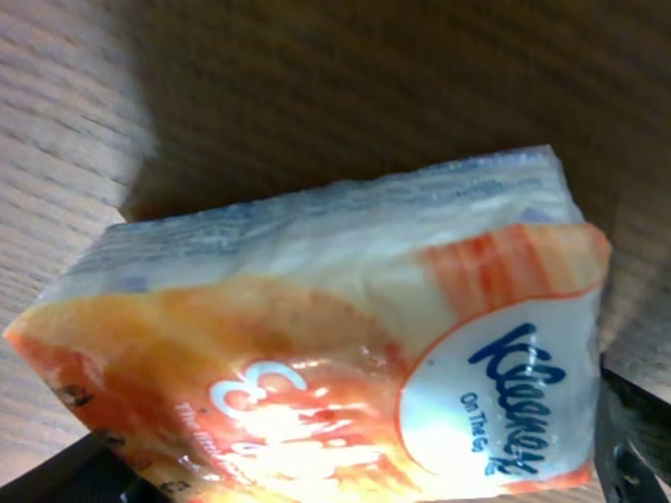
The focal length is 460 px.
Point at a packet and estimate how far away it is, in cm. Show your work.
Location: (316, 344)
Edge pixels: (65, 405), (598, 308)
Apparent size = sqrt((598 - 65)^2 + (405 - 308)^2) = 542 px
Physical size: about 7.2 cm
Distance = focal length * physical size / apparent size = 460 * 7.2 / 542 = 6.1 cm
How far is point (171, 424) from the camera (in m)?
0.064
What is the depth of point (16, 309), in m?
0.097
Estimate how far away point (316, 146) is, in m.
0.070
